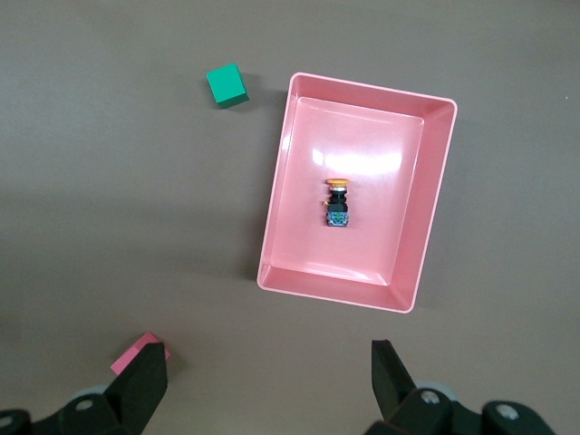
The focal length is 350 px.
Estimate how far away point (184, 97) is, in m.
0.591
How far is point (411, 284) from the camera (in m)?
0.541
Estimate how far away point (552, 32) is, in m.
0.564
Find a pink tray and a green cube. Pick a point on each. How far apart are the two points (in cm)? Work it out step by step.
Pink tray: pixel (381, 138), depth ≈ 59.1 cm
Green cube: pixel (227, 83), depth ≈ 53.8 cm
Gap in the image plane ≈ 26.2 cm
Depth gap = 59.1 - 53.8 = 5.3 cm
Total distance = sqrt(gap in the image plane^2 + depth gap^2) = sqrt(26.2^2 + 5.3^2) = 26.7 cm
